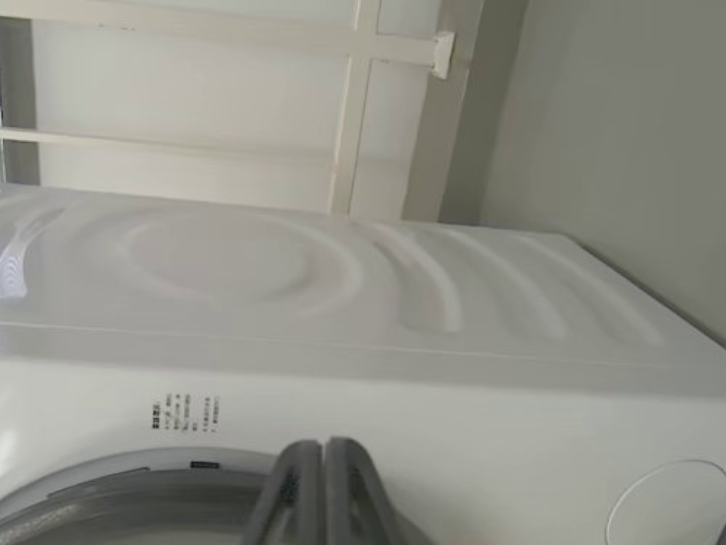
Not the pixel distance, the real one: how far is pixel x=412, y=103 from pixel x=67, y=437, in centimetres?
About 85.8 centimetres apart.

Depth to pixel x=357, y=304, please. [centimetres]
The depth is 57.5 centimetres.

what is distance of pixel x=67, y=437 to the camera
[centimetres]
That's 45.7 centimetres.

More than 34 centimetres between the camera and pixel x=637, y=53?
yep

